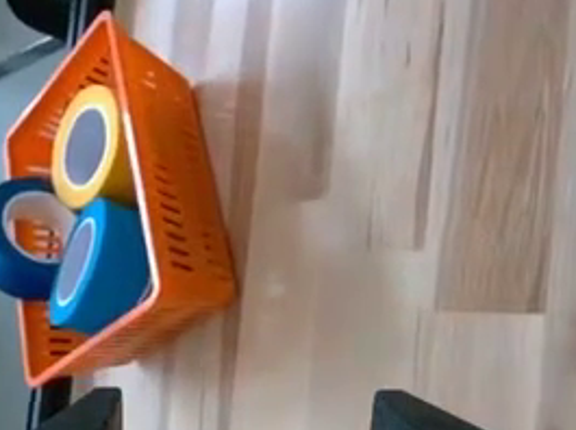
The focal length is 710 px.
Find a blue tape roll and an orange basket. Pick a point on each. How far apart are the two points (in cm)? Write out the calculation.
Blue tape roll: pixel (105, 270), depth ≈ 29.9 cm
Orange basket: pixel (109, 59), depth ≈ 35.0 cm
Offset in the image plane ≈ 10.8 cm
Depth offset = 35.0 - 29.9 = 5.1 cm
Total distance = sqrt(offset in the image plane^2 + depth offset^2) = sqrt(10.8^2 + 5.1^2) = 11.9 cm
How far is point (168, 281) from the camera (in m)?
0.284
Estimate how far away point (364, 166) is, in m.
0.274
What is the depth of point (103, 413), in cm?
9.5
